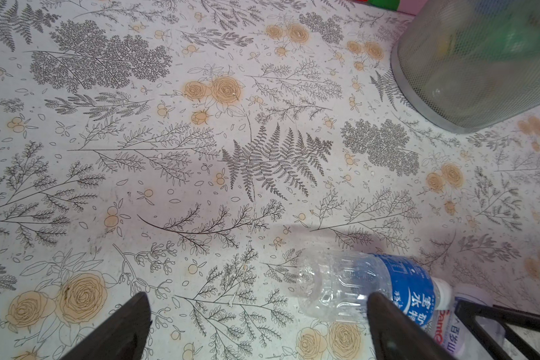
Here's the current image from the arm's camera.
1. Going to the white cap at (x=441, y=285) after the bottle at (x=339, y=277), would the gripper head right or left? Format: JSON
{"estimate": "right"}
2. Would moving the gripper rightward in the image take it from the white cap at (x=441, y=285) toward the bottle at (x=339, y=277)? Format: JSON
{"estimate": "no"}
